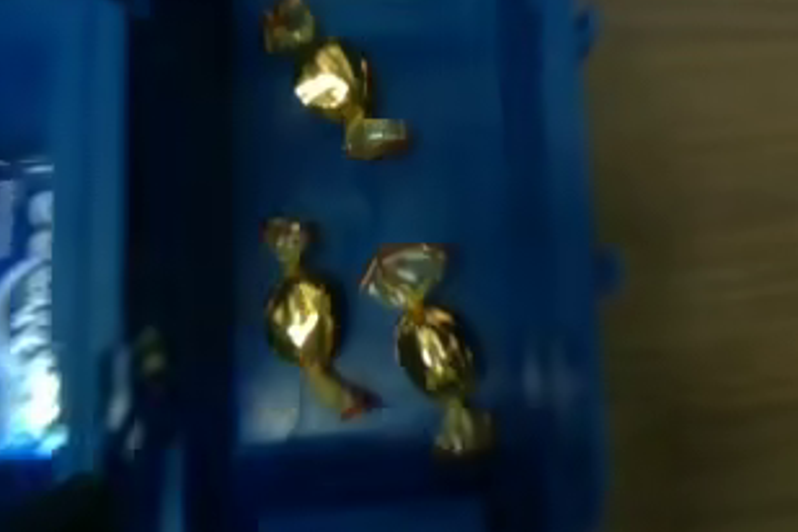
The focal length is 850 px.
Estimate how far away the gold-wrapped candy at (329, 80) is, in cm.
24.4
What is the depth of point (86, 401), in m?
0.157
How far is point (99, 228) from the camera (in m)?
0.162
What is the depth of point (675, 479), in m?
0.246
